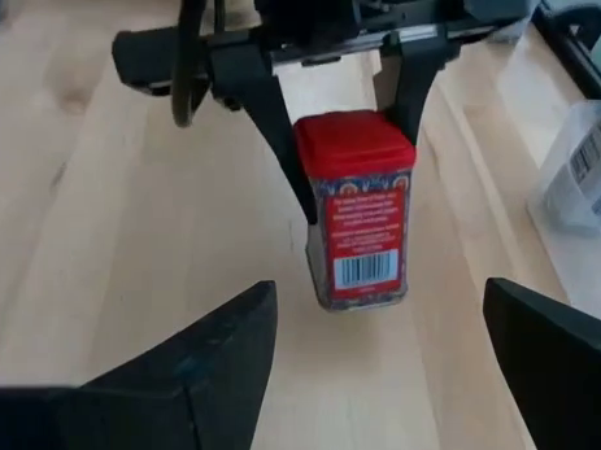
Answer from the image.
Depth reading at the red-lidded boxy spice packet near (x=356, y=213), in cm? Round it. Reply in plain English. The distance between the lens and the red-lidded boxy spice packet near (x=356, y=213) is 18 centimeters.
